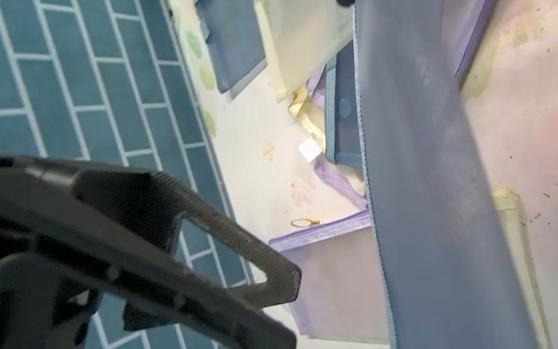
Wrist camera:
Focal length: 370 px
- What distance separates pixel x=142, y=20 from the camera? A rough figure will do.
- approx. 0.64 m
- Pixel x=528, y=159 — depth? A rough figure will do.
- approx. 0.22 m
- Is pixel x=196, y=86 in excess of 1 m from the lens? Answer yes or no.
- no
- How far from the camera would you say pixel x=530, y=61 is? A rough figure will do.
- approx. 0.21 m
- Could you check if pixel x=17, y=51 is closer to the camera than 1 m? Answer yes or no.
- yes
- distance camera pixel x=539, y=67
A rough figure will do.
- approx. 0.21 m
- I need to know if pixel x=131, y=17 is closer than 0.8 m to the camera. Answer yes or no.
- yes
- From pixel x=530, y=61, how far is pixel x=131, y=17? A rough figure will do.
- approx. 0.58 m
